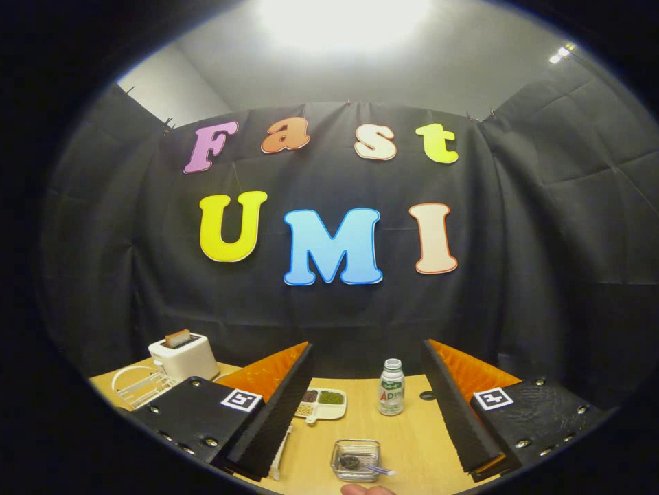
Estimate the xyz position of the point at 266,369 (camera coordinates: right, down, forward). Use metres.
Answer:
(-0.041, 0.079, 0.109)

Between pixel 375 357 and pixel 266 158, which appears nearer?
pixel 375 357

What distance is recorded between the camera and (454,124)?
0.83 metres

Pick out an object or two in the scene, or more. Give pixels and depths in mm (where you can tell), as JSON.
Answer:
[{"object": "white divided tray", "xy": [323, 405], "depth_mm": 446}, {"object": "light wooden table", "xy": [406, 432]}, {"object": "white boxy toaster", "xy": [184, 357]}, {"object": "green label", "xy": [391, 386], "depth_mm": 379}, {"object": "small square wire-mesh basket", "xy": [356, 458]}, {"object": "thin wire dish rack", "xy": [140, 388]}]

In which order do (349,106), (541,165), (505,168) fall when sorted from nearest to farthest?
(541,165) → (505,168) → (349,106)

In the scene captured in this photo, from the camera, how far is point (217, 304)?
2.551ft

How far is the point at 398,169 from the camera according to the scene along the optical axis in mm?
813

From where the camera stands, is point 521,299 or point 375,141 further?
point 375,141

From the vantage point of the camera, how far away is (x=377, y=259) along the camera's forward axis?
766 mm

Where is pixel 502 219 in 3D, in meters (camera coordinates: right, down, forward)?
(0.678, -0.139, 0.699)

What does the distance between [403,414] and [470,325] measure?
500mm

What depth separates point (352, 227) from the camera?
78.8 centimetres

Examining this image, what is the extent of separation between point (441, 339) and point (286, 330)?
0.58 metres

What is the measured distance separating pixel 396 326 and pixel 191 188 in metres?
1.08

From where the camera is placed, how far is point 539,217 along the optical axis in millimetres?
538

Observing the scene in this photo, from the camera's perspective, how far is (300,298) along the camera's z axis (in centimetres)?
76.7

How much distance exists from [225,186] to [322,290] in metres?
0.62

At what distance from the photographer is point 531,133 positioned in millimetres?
520
